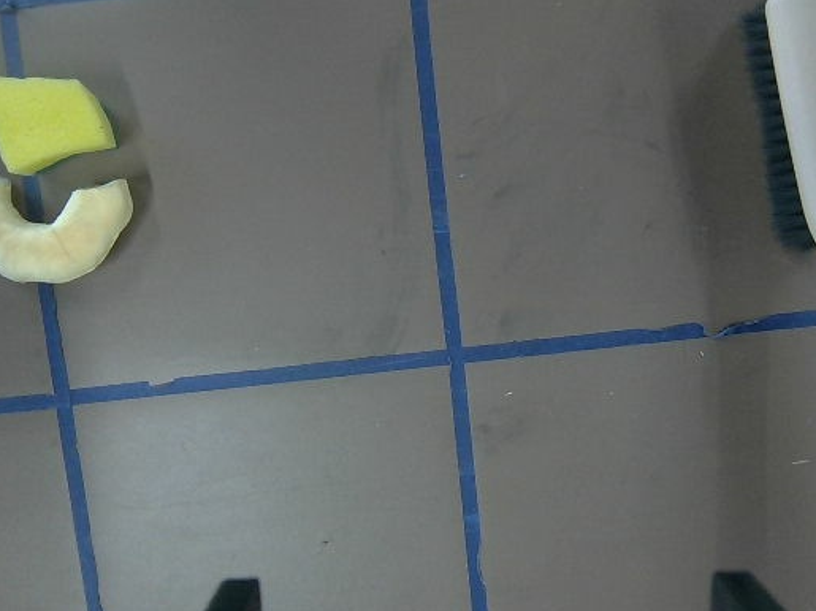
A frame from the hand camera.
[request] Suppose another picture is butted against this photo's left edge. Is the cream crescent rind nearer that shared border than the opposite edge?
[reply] Yes
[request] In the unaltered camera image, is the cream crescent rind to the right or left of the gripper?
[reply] Left
